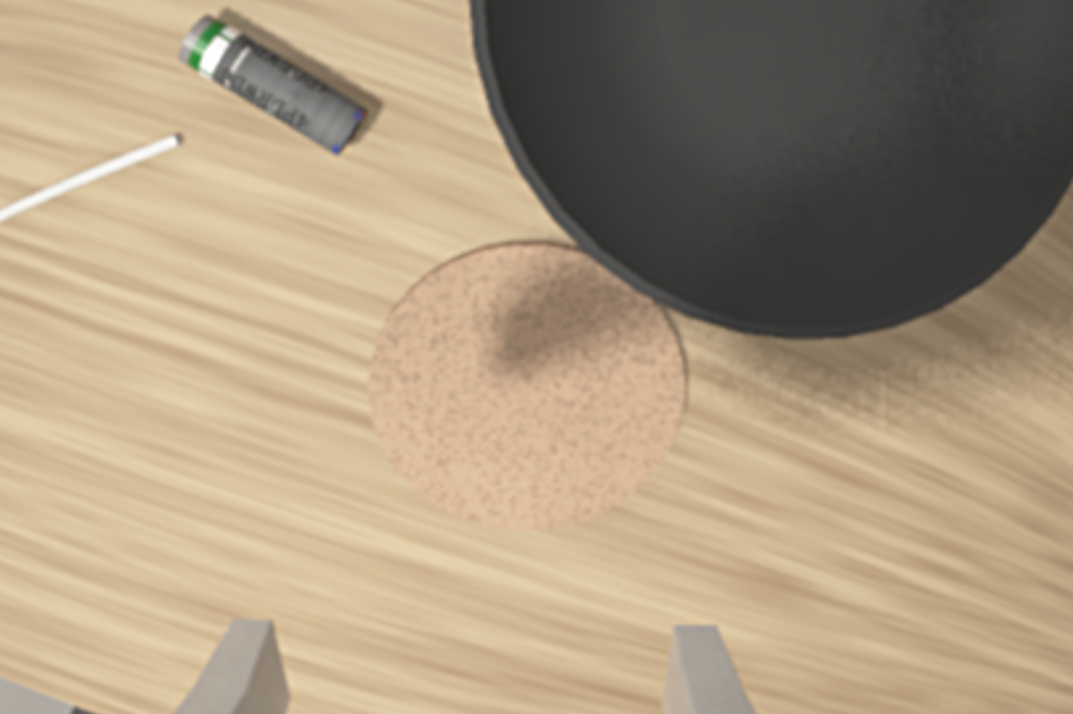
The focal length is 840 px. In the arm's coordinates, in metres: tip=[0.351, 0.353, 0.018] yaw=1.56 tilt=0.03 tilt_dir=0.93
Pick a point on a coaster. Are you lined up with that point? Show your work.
Coaster: pixel (526, 387)
Where the gripper would land: (488, 385)
Error right in the picture ~ 0.011 m
Error up in the picture ~ 0.000 m
Picture right, in the arm's axes = (cos(yaw), sin(yaw)) = (cos(1.56), sin(1.56)) = (0.011, 1.000)
Picture up, in the arm's axes = (-sin(yaw), cos(yaw)) = (-1.000, 0.011)
Move = error right * picture right + error up * picture up = 0.011 * (0.011, 1.000) + 0.000 * (-1.000, 0.011) = (0.000, 0.011) m
New position = tip + move = (0.351, 0.353) + (0.000, 0.011) = (0.351, 0.364) m
Length of the move = sqrt(0.000**2 + 0.011**2) = 0.011 m
Lined up (within 0.02 m)? 0.011 < 0.02, so yes
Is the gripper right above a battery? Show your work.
Battery: pixel (271, 82)
Where the gripper would land: (488, 385)
Error right in the picture ~ -0.052 m
Error up in the picture ~ 0.088 m
Picture right, in the arm's axes = (cos(yaw), sin(yaw)) = (cos(1.56), sin(1.56)) = (0.011, 1.000)
Picture up, in the arm's axes = (-sin(yaw), cos(yaw)) = (-1.000, 0.011)
Move = error right * picture right + error up * picture up = -0.052 * (0.011, 1.000) + 0.088 * (-1.000, 0.011) = (-0.089, -0.051) m
New position = tip + move = (0.351, 0.353) + (-0.089, -0.051) = (0.262, 0.302) m
Length of the move = sqrt((-0.089)**2 + (-0.051)**2) = 0.103 m
Lined up (within 0.02 m)? 0.103 >= 0.02, so no
